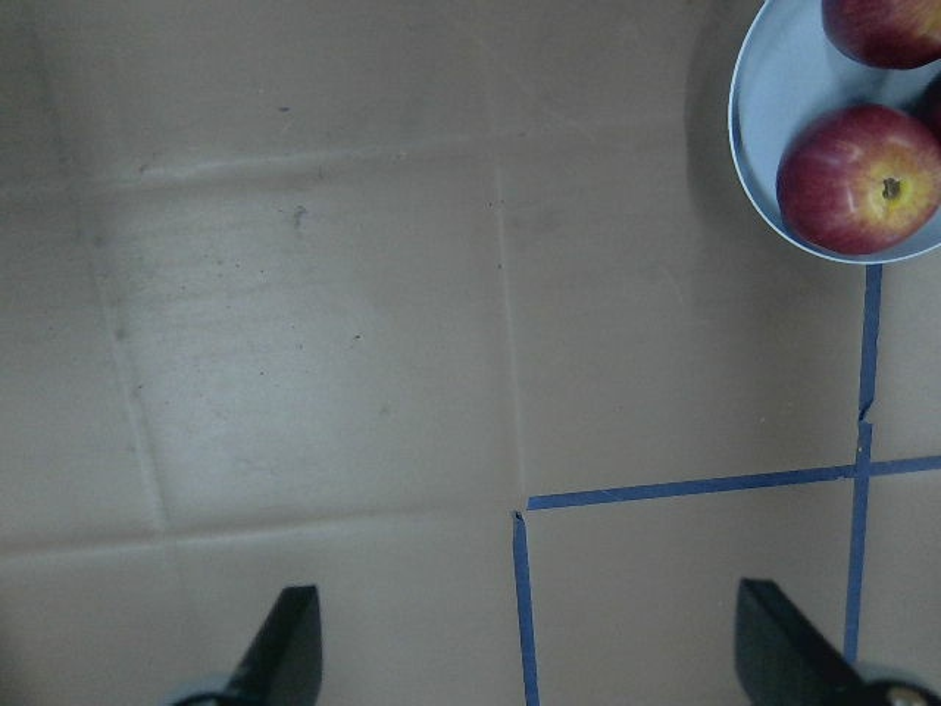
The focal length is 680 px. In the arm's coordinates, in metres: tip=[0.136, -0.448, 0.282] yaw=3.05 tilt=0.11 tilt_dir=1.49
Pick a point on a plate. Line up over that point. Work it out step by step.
Plate: pixel (791, 77)
Where the gripper would land: (493, 353)
Error right in the image ≈ 0.174 m
Error up in the image ≈ 0.165 m
Image right, in the arm's axes = (cos(yaw), sin(yaw)) = (cos(3.05), sin(3.05)) = (-0.996, 0.091)
Image up, in the arm's axes = (-sin(yaw), cos(yaw)) = (-0.091, -0.996)
Move = error right × image right + error up × image up = 0.174 × (-0.996, 0.091) + 0.165 × (-0.091, -0.996) = (-0.188, -0.149) m
Target = tip + move = (0.136, -0.448) + (-0.188, -0.149) = (-0.052, -0.597) m
Distance to move = √((-0.188)² + (-0.149)²) = 0.240 m
Lined up before moving (within 0.02 m)? 0.240 ≥ 0.02, so no
